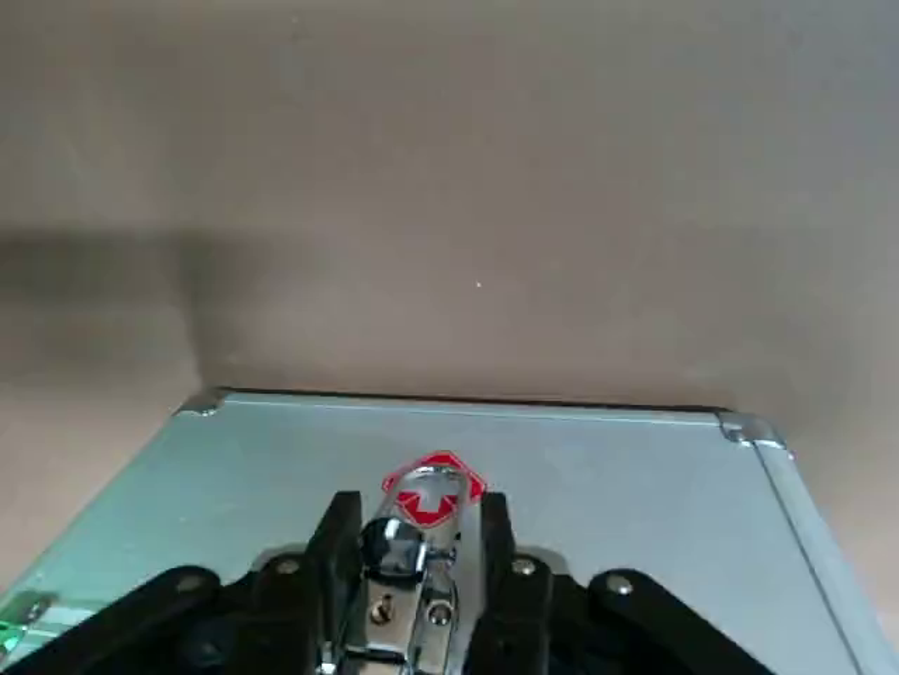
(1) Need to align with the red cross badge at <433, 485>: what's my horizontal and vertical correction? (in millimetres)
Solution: right 2 millimetres, up 6 millimetres
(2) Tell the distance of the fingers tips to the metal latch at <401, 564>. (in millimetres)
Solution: approx. 25 millimetres
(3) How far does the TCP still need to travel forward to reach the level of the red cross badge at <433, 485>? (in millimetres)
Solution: approx. 12 millimetres
